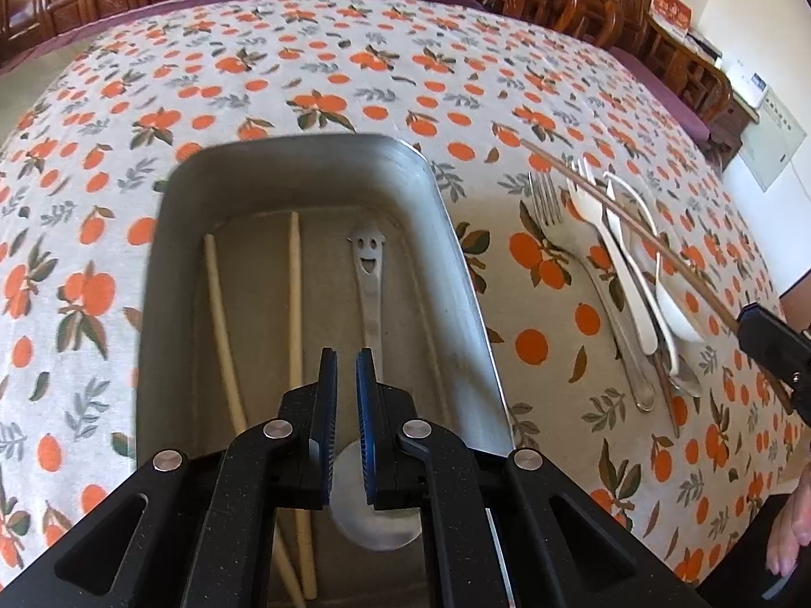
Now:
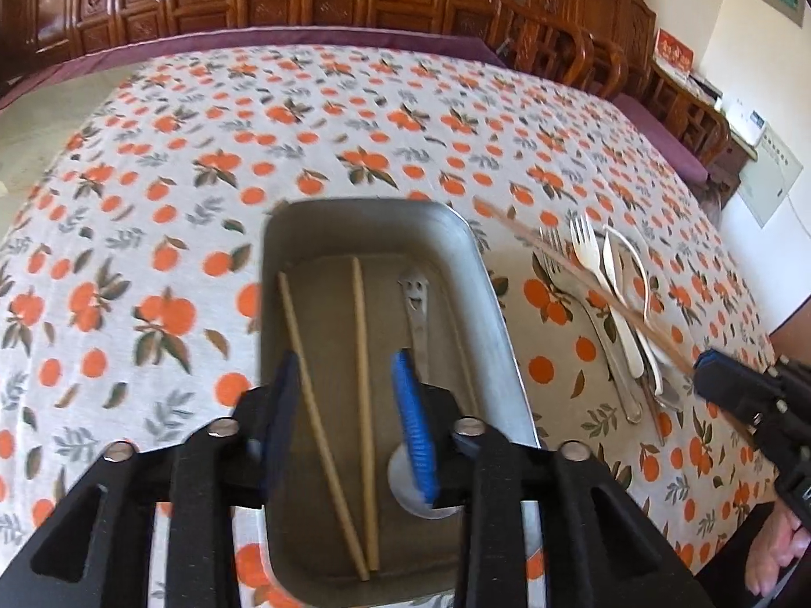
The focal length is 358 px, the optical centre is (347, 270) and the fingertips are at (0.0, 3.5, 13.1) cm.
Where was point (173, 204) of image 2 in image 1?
[107, 170]
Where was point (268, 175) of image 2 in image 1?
[208, 128]
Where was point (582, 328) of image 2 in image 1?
[583, 292]
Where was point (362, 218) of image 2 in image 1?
[297, 160]
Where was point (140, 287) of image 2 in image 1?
[66, 265]
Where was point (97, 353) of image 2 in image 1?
[25, 341]
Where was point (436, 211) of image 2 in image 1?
[388, 147]
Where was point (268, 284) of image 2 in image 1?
[182, 246]
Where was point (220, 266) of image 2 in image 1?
[144, 233]
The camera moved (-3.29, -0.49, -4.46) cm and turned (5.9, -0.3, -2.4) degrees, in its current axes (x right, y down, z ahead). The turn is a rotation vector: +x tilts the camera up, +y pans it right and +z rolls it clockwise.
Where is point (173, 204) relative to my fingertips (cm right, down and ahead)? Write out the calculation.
Match in image 1: (107, 170)
Lens distortion: too large to triangulate
Depth by eye ~ 27.4 cm
Right of the camera ~ -14.7 cm
Down from the camera ~ -5.7 cm
Offset = (right, down, depth) - fingertips = (-14.7, -5.7, 27.4) - (0.0, 3.5, 13.1) = (-14.7, -9.2, 14.3) cm
Would the fingertips close on that exact spot? no
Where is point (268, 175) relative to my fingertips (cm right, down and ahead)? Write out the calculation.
Match in image 1: (208, 128)
Lens distortion: too large to triangulate
Depth by eye ~ 30.1 cm
Right of the camera ~ -6.9 cm
Down from the camera ~ -8.4 cm
Offset = (right, down, depth) - fingertips = (-6.9, -8.4, 30.1) - (0.0, 3.5, 13.1) = (-6.9, -11.9, 17.0) cm
Would the fingertips close on that exact spot? no
